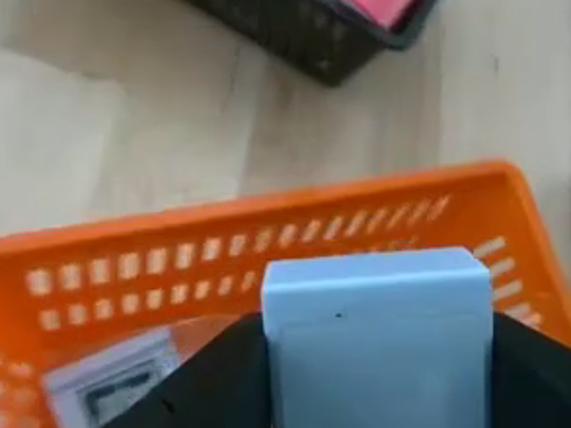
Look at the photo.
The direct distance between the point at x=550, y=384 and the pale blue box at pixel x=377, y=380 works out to 26 mm.
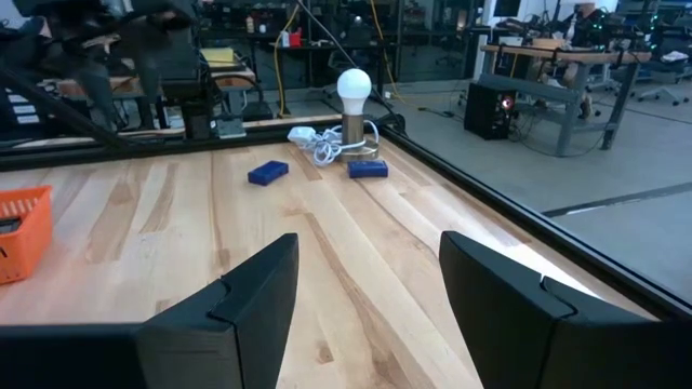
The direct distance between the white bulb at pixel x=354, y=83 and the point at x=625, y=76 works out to 3402 mm.
